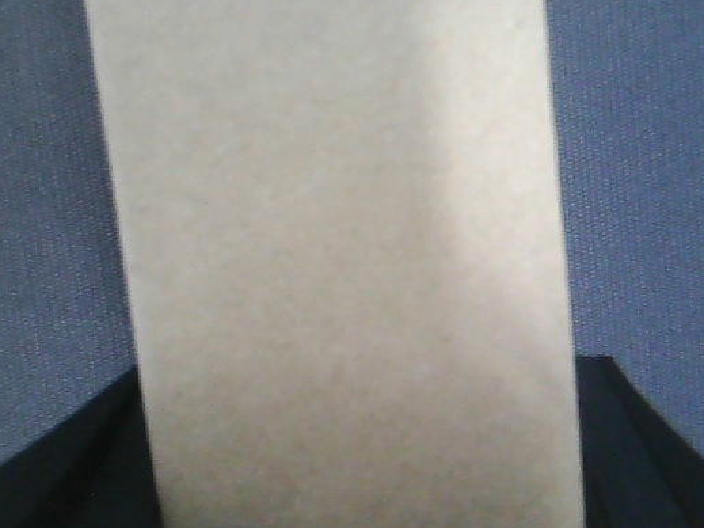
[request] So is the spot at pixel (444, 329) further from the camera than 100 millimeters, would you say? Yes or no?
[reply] No
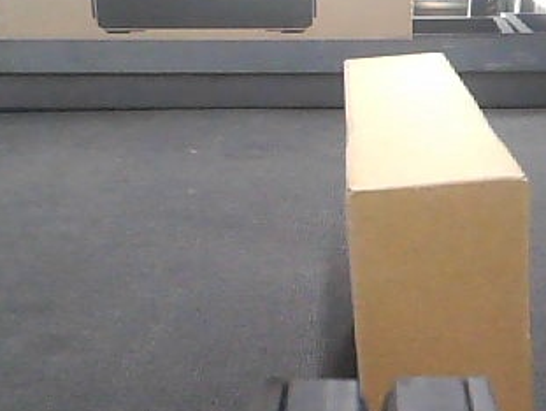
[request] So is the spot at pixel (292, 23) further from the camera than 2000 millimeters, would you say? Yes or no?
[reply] No
